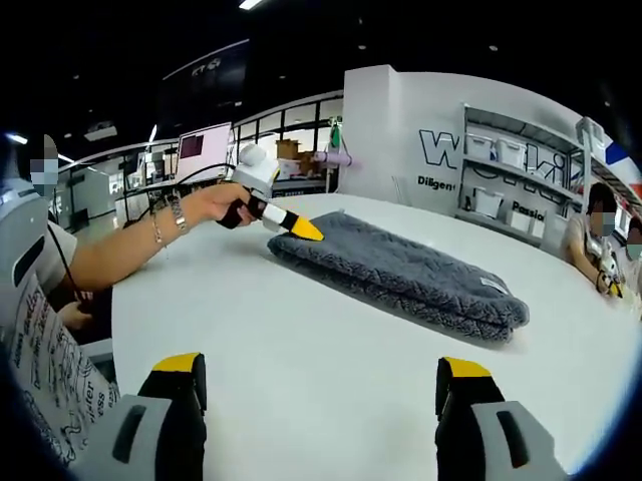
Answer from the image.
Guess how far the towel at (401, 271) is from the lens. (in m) 0.24 m
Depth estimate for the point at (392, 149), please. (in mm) 2396 mm
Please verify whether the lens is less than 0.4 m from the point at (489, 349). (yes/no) yes
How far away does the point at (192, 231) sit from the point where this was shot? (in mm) 469 mm
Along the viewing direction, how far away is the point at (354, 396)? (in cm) 13 cm
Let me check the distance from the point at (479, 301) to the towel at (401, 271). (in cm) 10 cm
